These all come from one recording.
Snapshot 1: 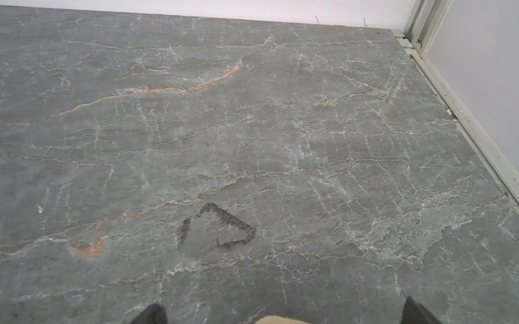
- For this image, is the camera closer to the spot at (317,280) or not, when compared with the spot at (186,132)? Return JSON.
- {"answer": true}
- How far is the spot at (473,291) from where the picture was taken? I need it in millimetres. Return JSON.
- {"answer_mm": 164}
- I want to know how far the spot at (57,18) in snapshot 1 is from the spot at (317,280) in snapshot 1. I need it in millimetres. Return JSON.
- {"answer_mm": 405}
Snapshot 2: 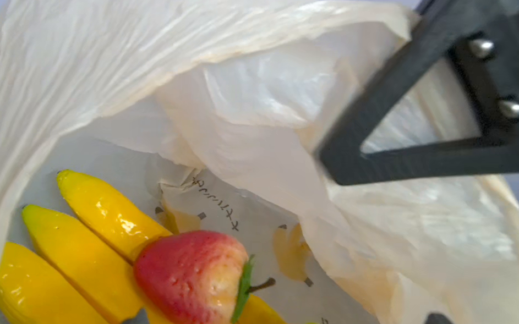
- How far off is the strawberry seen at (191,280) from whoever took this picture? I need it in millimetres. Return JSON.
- {"answer_mm": 234}
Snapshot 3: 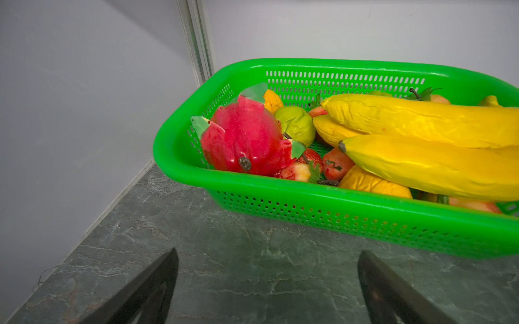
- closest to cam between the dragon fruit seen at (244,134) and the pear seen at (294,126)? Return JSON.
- {"answer": "dragon fruit"}
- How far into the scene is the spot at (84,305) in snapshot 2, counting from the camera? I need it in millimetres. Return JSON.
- {"answer_mm": 248}
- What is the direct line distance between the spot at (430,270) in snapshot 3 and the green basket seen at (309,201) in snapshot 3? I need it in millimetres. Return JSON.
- {"answer_mm": 157}
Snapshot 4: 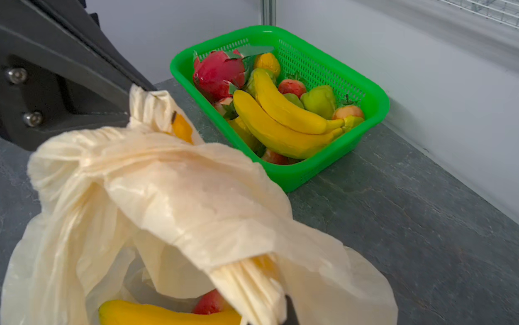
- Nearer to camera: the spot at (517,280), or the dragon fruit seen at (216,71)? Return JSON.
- {"answer": "spot at (517,280)"}
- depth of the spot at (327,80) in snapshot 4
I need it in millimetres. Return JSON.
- {"answer_mm": 534}
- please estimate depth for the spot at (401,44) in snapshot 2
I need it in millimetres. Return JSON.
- {"answer_mm": 118}
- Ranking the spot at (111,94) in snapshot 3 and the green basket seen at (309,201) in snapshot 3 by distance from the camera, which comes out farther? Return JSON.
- {"answer": "spot at (111,94) in snapshot 3"}
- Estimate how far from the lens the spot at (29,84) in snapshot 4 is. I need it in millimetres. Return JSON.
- {"answer_mm": 128}
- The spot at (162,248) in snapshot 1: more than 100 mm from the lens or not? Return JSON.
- {"answer": true}
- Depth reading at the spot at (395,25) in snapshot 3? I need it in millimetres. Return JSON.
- {"answer_mm": 316}
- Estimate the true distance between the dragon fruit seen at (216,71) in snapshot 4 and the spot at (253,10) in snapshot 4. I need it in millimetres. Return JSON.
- {"answer_mm": 322}
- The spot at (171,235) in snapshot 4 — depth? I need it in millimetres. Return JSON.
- {"answer_mm": 77}
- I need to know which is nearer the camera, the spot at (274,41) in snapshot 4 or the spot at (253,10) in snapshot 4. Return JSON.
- {"answer": "spot at (274,41) in snapshot 4"}
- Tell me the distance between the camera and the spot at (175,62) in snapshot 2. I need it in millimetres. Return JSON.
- {"answer_mm": 119}
